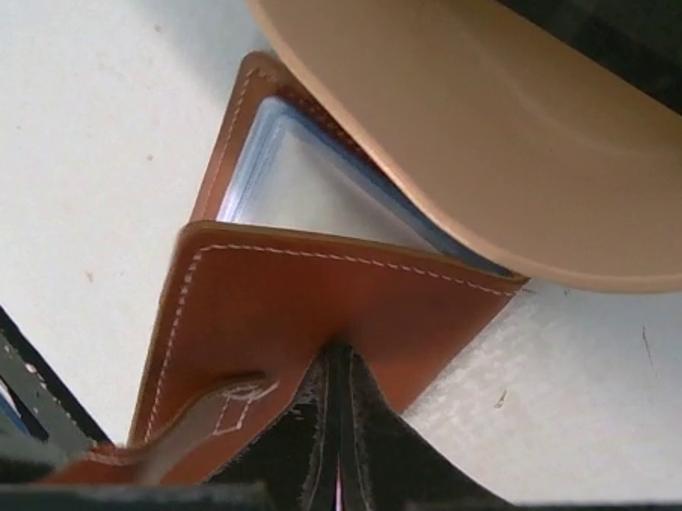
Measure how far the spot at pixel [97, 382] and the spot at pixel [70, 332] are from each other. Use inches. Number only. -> 1.0
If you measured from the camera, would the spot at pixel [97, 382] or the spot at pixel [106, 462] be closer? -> spot at pixel [106, 462]
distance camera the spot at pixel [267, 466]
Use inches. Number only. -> 3.2
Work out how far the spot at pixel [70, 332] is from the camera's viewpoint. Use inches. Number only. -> 11.3
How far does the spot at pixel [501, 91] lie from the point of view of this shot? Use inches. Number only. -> 4.7
